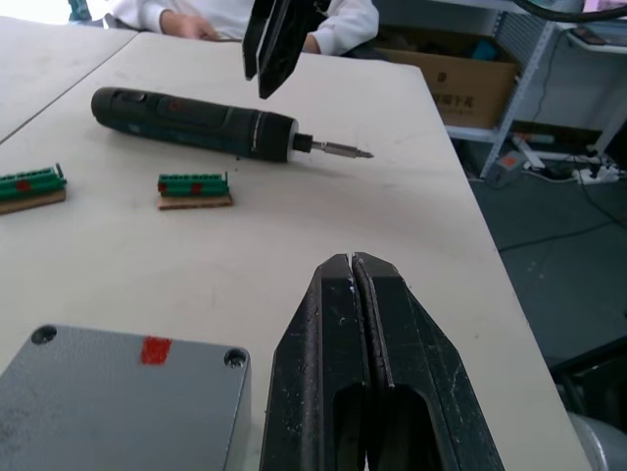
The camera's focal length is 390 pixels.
What's the 3D distance the surface at [99, 216] to the surface at [470, 259]? Answer: 25.5 cm
So which is further, the surface at [512, 300] or the surface at [375, 263]? Answer: the surface at [512, 300]
How far from the camera would you say the surface at [207, 298] is? Answer: 21.7 cm
What's the straight distance from the surface at [375, 263] over to the surface at [432, 194]? Answer: 25.3 cm
Relative to the camera, is the surface at [432, 194] farther off than the surface at [470, 259]? Answer: yes
Between the surface at [123, 369] and the surface at [99, 216], what's closest to the camera? Answer: the surface at [123, 369]
Can you estimate how far the surface at [512, 300] is from the surface at [207, 298]? Answer: 18.7 cm
